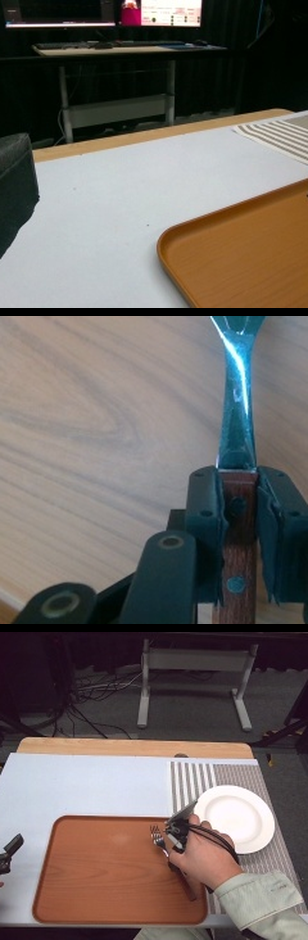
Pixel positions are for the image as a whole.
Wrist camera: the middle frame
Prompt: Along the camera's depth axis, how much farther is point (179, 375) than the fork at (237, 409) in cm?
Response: around 4.2 cm

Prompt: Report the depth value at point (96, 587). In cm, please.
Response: around 16.3 cm

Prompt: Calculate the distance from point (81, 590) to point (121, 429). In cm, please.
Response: around 9.1 cm

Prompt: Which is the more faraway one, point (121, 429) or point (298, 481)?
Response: point (121, 429)

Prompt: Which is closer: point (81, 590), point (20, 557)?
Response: point (81, 590)

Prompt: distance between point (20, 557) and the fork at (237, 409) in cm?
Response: around 14.1 cm

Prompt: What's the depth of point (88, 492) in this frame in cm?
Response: around 15.5 cm

